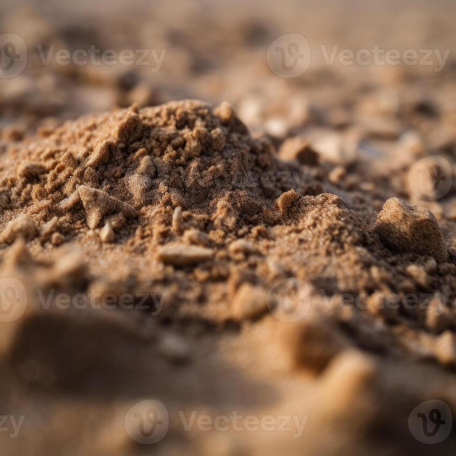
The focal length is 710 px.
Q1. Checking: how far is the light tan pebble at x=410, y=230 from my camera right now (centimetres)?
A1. 18.3 centimetres

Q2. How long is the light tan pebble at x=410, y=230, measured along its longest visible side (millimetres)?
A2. 20 millimetres

